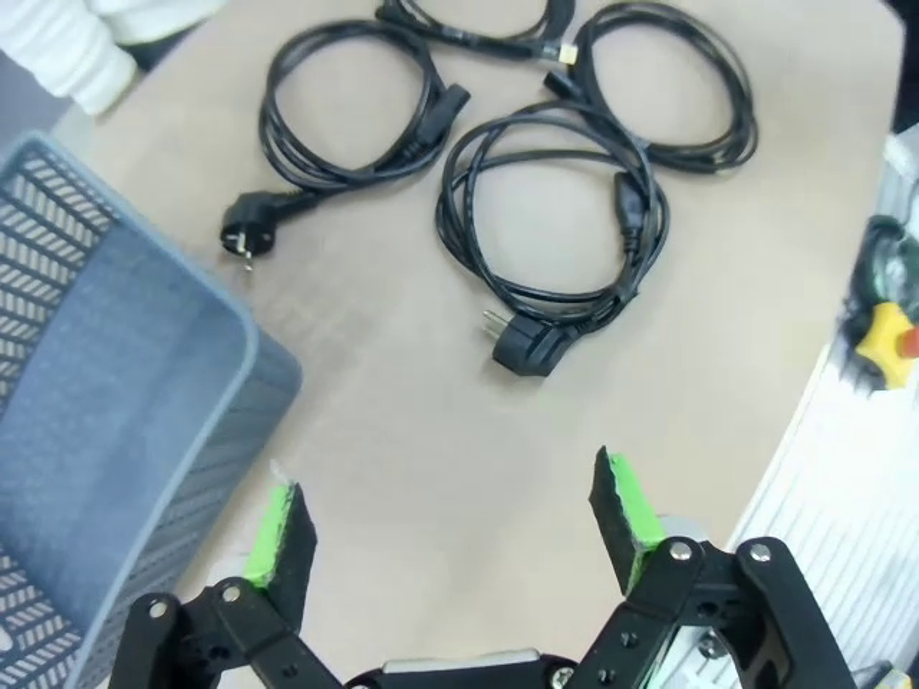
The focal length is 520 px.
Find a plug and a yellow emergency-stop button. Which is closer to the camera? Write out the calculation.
Plug: at (532, 345), depth ≈ 30.6 cm
Yellow emergency-stop button: at (892, 329), depth ≈ 46.0 cm
Depths: 30.6 < 46.0
Answer: plug
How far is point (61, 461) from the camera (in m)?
0.30
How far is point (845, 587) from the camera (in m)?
0.47
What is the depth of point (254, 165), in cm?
34.4
